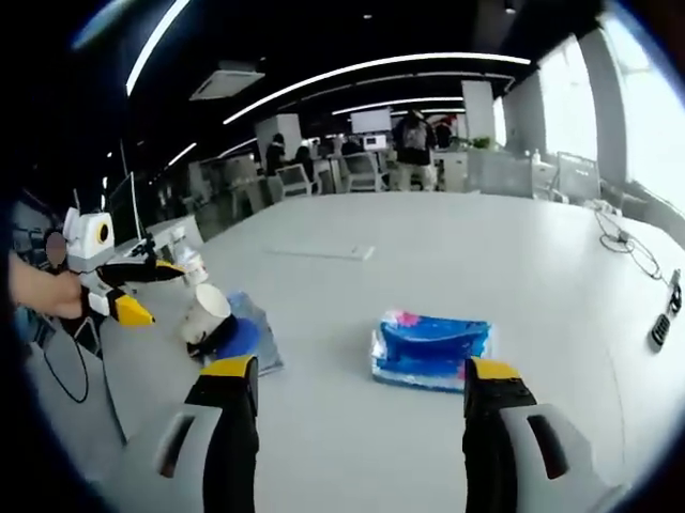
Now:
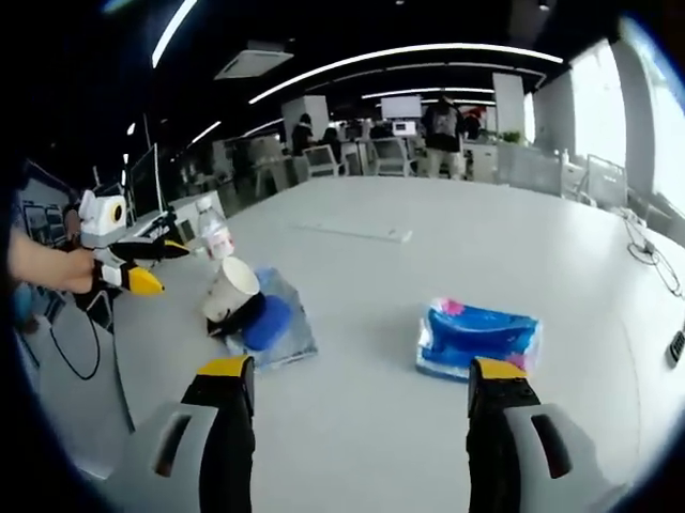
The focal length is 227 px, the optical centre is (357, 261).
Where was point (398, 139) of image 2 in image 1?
[369, 154]
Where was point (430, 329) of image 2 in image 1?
[384, 341]
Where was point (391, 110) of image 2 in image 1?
[361, 125]
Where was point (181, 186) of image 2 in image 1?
[159, 209]
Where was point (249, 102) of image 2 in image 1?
[224, 122]
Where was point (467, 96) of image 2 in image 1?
[437, 105]
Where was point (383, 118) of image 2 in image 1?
[354, 133]
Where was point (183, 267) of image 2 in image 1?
[162, 295]
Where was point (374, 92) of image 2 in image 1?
[344, 108]
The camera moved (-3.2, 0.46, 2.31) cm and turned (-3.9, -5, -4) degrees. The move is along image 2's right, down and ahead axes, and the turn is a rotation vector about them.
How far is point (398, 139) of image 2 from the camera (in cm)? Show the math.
In image 1: (369, 154)
Lens distortion: too large to triangulate
Depth ≈ 239.9 cm
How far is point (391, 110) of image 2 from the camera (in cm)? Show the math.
In image 1: (361, 125)
Lens distortion: too large to triangulate
Depth ≈ 281.9 cm
